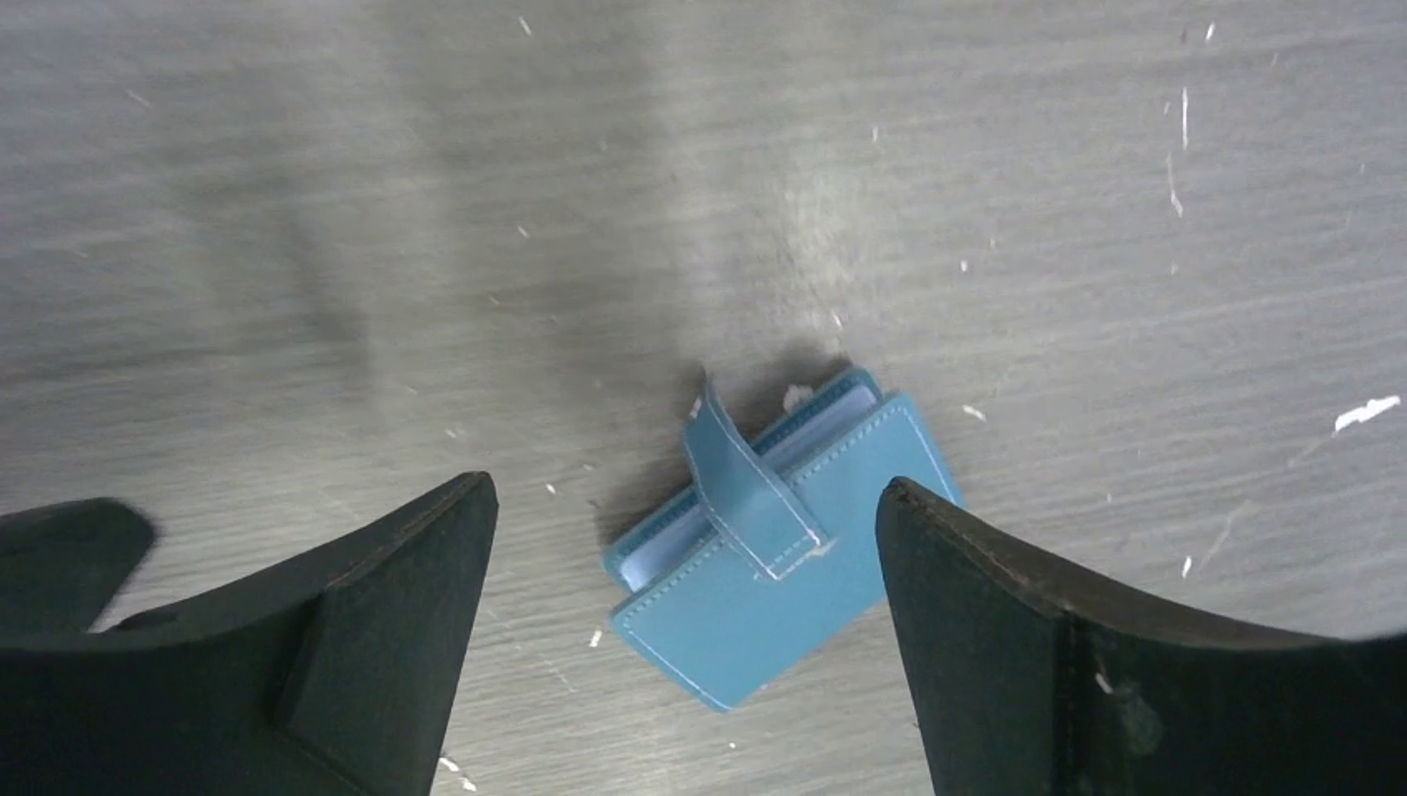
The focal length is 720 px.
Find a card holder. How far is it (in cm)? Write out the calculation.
Pixel: (745, 567)
Edge pixels: (653, 662), (879, 388)
Span in the image = sqrt((879 - 653)**2 + (662 - 388)**2) = 355 px
Physical span ~ 10.7 cm
Depth = focal length * physical span / span in the image = 720 * 10.7 / 355 = 21.7 cm
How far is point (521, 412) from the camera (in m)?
0.216
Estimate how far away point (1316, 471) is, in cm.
28.4
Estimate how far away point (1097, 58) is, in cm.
21.8
